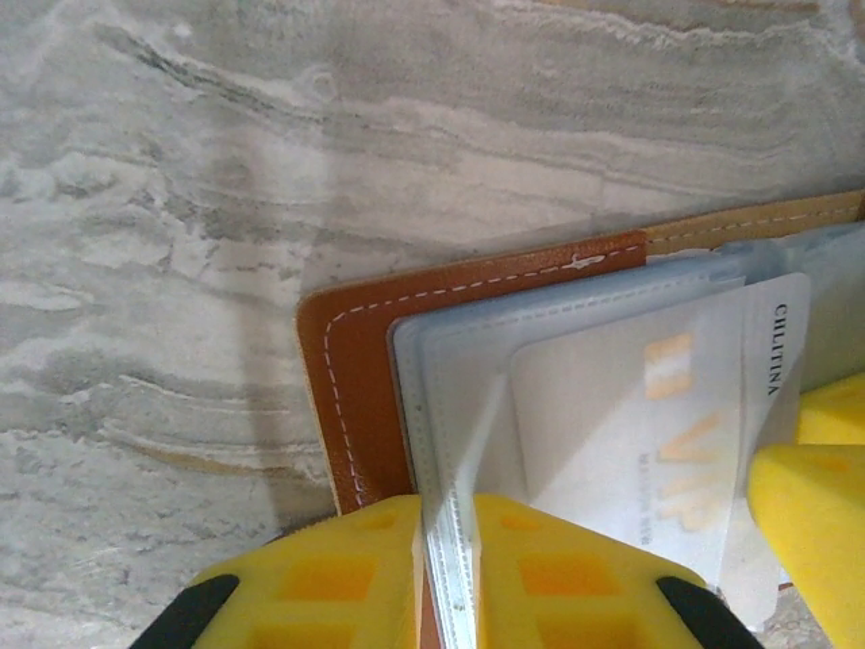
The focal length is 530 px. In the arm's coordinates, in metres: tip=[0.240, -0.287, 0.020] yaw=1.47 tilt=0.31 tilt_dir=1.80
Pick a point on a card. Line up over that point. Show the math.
Card: at (626, 430)
Going straight down, the gripper lands at: (446, 524)
Gap right in the picture ~ 0.031 m
Gap up in the picture ~ 0.016 m
Picture right, in the arm's axes = (cos(yaw), sin(yaw)) = (cos(1.47), sin(1.47)) = (0.101, 0.995)
Picture up, in the arm's axes = (-sin(yaw), cos(yaw)) = (-0.995, 0.101)
Move = gap right * picture right + gap up * picture up = 0.031 * (0.101, 0.995) + 0.016 * (-0.995, 0.101) = (-0.013, 0.032) m
New position = tip + move = (0.240, -0.287) + (-0.013, 0.032) = (0.227, -0.255) m
Distance to move = sqrt((-0.013)**2 + 0.032**2) = 0.035 m
Lined up before the move (within 0.02 m)? 0.035 >= 0.02, so no
